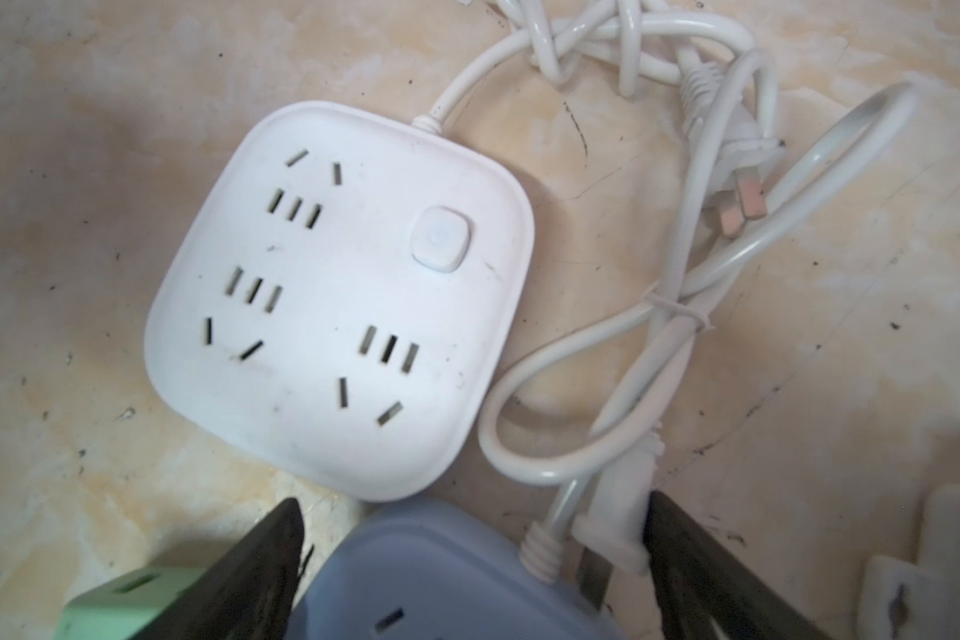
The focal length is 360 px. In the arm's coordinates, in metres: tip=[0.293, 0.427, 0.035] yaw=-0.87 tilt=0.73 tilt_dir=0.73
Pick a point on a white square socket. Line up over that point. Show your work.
White square socket: at (323, 349)
Spot straight below the gripper: (464, 520)
Error right in the picture ≈ -0.038 m
Error up in the picture ≈ 0.041 m
Picture right, in the arm's axes = (cos(yaw), sin(yaw)) = (cos(-0.87), sin(-0.87)) = (0.645, -0.764)
Picture up, in the arm's axes = (-sin(yaw), cos(yaw)) = (0.764, 0.645)
Move = error right × picture right + error up × picture up = -0.038 × (0.645, -0.764) + 0.041 × (0.764, 0.645) = (0.007, 0.055) m
New position = tip + move = (0.293, 0.427) + (0.007, 0.055) = (0.300, 0.482) m
Length of the move = √(0.007² + 0.055²) = 0.055 m
Lined up to begin with (within 0.02 m)? 0.055 ≥ 0.02, so no
